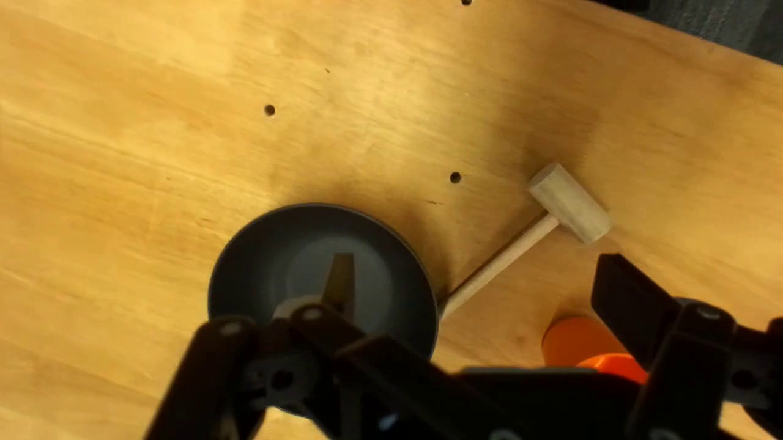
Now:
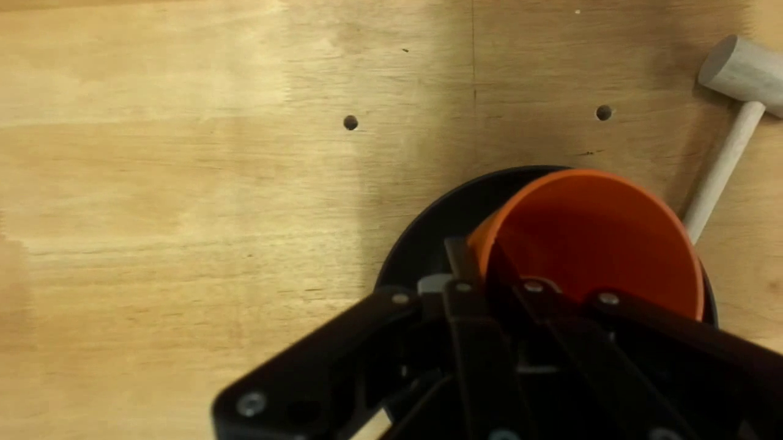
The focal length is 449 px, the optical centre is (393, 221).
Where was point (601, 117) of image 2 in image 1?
[452, 180]
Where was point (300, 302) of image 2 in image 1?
[194, 225]
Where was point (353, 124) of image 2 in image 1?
[271, 112]
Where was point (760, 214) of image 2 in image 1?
[532, 290]
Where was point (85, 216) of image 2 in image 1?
[53, 101]
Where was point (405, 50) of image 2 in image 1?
[327, 71]
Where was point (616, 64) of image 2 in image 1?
[478, 146]
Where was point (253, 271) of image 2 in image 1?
[167, 190]
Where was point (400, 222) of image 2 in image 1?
[282, 198]
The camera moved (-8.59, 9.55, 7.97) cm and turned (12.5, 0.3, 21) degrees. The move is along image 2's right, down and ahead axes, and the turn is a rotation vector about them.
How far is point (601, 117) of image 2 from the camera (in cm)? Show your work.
Same point in image 1: (452, 180)
Lens distortion: small
With the camera's turn undone = (452, 180) rotated by (-12.5, -0.3, -21) degrees = (449, 258)
Disparity in x = 449 - 601 = -152 px
Pixels from centre = 449 - 393 = 56 px
Depth = (focal length * move right - pixels from centre * move ahead) / disparity = (449 * (-8.59) - 56 * 7.97) / (-152) = (-3856.91 - 446.32) / (-152) = -4303.23 / (-152) = 28.3 cm
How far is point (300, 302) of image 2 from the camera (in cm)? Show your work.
Same point in image 1: (194, 225)
Lens distortion: small
With the camera's turn undone = (194, 225) rotated by (-12.5, -0.3, -21) degrees = (216, 399)
Disparity in y = 399 - 302 = 97 px
Pixels from centre = 399 - 221 = 178 px
Depth = (focal length * move down - pixels from centre * move ahead) / disparity = (449 * 9.55 - 178 * 7.97) / 97 = (4287.95 - 1418.66) / 97 = 2869.29 / 97 = 29.6 cm
